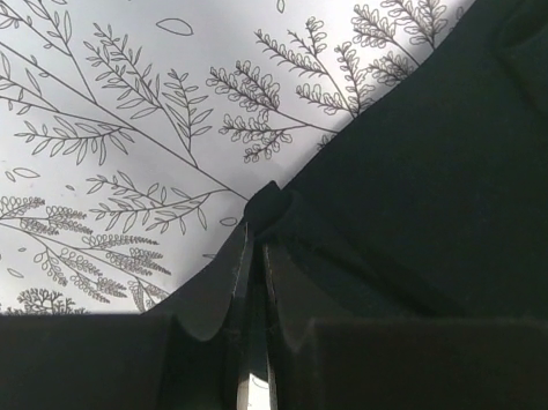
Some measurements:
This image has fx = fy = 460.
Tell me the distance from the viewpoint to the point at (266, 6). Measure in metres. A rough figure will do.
0.14m
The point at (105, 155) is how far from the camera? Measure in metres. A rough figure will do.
0.16m
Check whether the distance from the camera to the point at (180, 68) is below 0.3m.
Yes
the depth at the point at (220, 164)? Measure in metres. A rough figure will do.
0.16m
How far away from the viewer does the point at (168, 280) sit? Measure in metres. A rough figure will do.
0.18m
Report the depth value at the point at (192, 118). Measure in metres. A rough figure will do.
0.15m
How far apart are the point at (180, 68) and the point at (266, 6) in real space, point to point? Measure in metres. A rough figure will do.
0.03m
